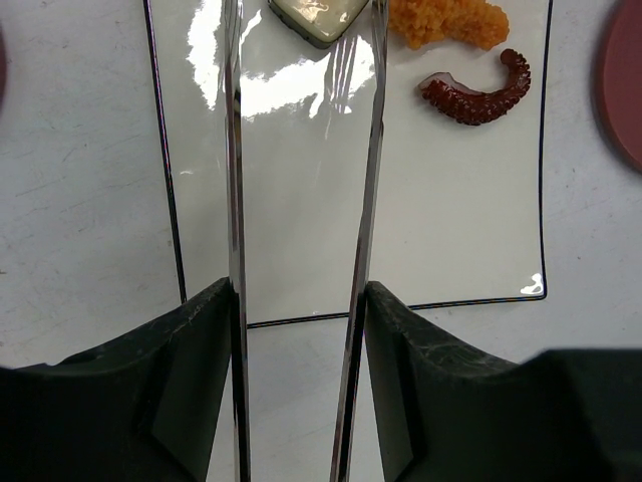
Ignoring left-right and up-down, how far ahead of the fingers along the approach axis is the red disc lid at (618, 84)? Answer in a sentence.
The approach depth from the fingertips to the red disc lid at (618, 84) is about 148 millimeters.
Before grasping the glossy white square plate at (457, 230), does the gripper need to go left?
No.
Which way, and how far, should the hand shift sideways to be centered on the red disc lid at (618, 84)? Answer in a sentence.
The left-right offset of the red disc lid at (618, 84) with respect to the end effector is 192 millimeters to the right.
At what distance from the camera does the glossy white square plate at (457, 230) appear? Answer in a sentence.
The camera sees the glossy white square plate at (457, 230) at a depth of 238 millimeters.
